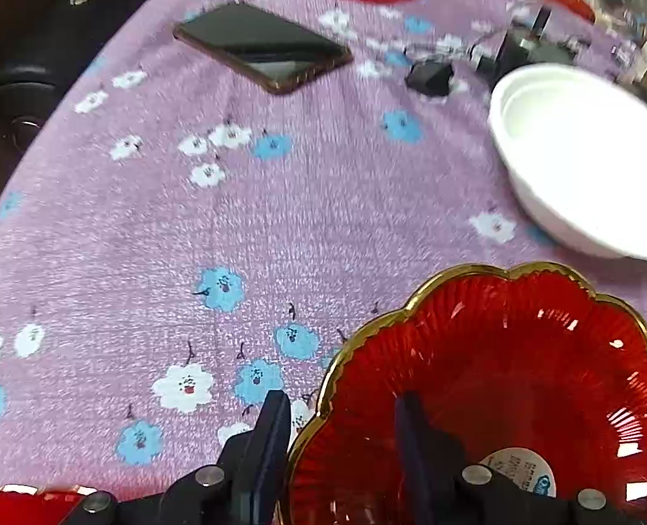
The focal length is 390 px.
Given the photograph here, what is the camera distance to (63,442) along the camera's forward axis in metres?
0.14

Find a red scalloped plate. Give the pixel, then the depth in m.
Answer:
[503,380], 0.128 m

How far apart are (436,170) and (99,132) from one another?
0.23m

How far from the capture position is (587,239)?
0.16 meters

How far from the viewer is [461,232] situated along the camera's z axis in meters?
0.20

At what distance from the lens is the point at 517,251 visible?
197mm

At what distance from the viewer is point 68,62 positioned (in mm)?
779

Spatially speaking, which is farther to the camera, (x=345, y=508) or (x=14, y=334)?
(x=14, y=334)

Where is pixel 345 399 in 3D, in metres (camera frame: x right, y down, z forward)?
(0.006, 0.040, 0.108)

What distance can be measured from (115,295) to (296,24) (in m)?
0.26

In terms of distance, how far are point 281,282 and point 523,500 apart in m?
0.14

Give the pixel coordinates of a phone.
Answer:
[264,43]

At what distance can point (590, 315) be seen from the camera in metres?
0.12

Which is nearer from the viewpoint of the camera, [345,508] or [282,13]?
[345,508]

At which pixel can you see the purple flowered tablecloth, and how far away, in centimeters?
[157,229], 19.4 centimeters

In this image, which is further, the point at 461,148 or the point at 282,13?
the point at 282,13

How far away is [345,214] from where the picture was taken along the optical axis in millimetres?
204

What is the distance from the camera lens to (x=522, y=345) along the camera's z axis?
128mm

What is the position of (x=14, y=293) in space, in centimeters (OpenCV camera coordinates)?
(-17.8, 1.2, 17.0)

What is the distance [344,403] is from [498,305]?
0.210 feet
